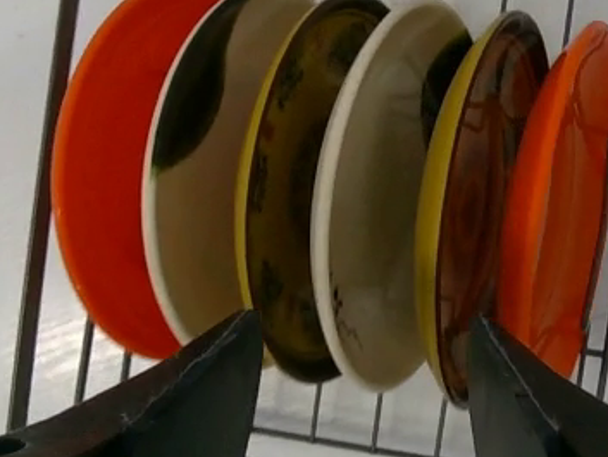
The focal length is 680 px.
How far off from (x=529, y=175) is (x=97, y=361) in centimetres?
25.8

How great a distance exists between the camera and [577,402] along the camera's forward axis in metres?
0.090

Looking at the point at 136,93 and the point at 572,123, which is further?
the point at 136,93

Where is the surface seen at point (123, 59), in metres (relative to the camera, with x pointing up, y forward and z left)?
(0.054, 0.227, 0.058)

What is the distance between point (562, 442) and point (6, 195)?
35.6 centimetres

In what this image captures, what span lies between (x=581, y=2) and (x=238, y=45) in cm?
18.6

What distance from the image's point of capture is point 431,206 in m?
0.200

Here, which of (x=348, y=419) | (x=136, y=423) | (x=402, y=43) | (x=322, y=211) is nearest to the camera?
(x=136, y=423)

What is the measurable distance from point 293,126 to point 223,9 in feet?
0.156

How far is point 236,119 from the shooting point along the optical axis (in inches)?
9.17

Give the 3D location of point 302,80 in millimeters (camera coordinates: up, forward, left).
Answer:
(47, 217, 0)

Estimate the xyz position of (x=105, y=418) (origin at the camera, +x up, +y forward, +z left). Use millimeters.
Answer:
(-25, 91, 25)

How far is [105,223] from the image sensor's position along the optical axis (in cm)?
22.6

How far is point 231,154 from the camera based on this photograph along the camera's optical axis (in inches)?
9.15

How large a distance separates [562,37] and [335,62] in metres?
0.154

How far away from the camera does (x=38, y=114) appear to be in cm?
37.4

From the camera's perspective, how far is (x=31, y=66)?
1.230ft

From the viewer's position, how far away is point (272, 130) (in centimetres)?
20.9

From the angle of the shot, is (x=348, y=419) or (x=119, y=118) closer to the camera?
(x=119, y=118)

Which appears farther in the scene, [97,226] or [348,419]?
[348,419]

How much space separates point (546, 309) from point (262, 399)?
0.555 ft

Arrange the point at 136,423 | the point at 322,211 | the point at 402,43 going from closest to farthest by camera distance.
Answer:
the point at 136,423 < the point at 322,211 < the point at 402,43

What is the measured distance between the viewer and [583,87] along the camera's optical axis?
8.45 inches
